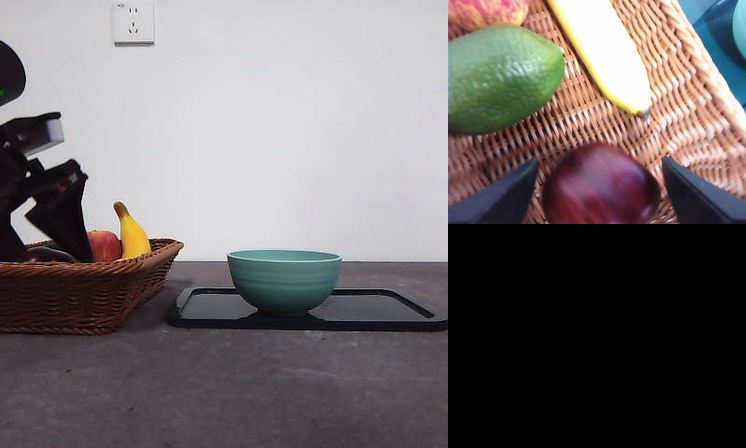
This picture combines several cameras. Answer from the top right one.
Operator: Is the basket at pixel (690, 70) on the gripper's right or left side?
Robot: Right.
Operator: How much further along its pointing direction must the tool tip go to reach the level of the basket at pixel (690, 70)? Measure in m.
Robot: 0.042 m.
